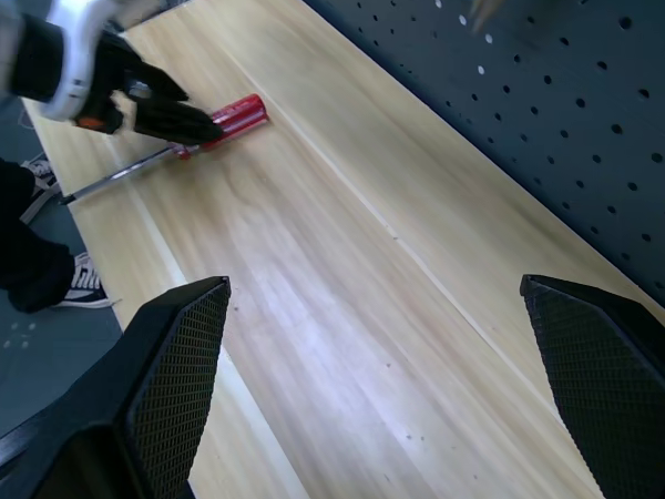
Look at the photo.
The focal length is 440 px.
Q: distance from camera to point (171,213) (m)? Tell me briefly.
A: The camera is separated from point (171,213) by 0.337 meters.
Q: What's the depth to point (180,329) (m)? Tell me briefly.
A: Along the camera's viewing axis, point (180,329) is 0.074 meters out.
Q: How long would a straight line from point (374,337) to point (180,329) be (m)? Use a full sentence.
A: The vector from point (374,337) to point (180,329) has a length of 0.207 meters.
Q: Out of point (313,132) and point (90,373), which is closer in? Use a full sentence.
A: Between point (313,132) and point (90,373), the one that comes first in depth is point (90,373).
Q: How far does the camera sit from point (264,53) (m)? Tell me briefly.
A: In camera coordinates, point (264,53) has a depth of 0.417 meters.
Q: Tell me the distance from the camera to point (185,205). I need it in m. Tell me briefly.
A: Judging by eye, point (185,205) is 0.339 meters from the camera.
